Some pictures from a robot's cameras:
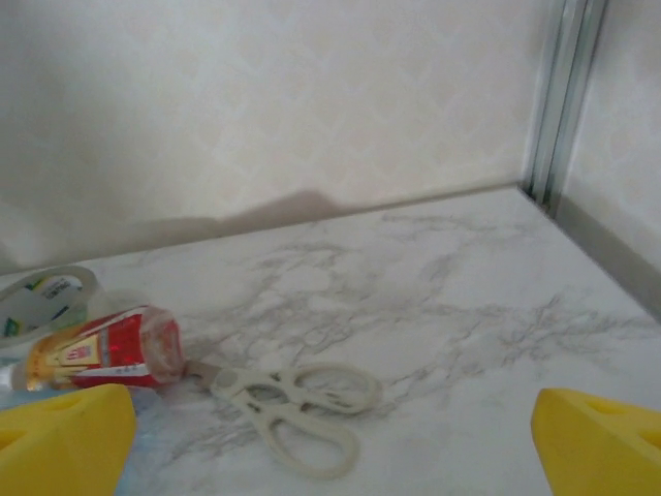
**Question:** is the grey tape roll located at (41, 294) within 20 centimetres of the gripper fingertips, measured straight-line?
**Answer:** no

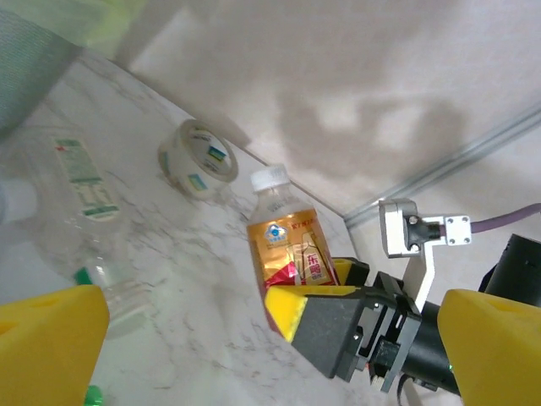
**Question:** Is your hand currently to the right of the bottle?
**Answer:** yes

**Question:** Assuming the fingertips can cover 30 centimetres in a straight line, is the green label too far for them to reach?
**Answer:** no

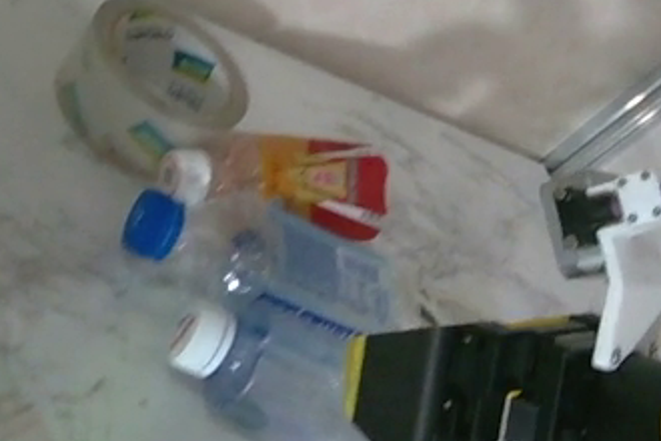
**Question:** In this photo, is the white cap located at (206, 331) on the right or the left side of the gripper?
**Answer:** left

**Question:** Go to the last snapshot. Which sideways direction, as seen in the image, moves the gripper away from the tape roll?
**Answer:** right

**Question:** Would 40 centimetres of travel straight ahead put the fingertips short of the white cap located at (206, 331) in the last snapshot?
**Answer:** no

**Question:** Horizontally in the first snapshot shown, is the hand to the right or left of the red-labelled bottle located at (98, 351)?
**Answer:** right

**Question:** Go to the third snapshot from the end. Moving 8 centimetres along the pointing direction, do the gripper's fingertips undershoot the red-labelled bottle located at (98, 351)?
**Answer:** yes

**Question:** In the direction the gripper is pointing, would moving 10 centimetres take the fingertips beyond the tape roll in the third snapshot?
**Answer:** no

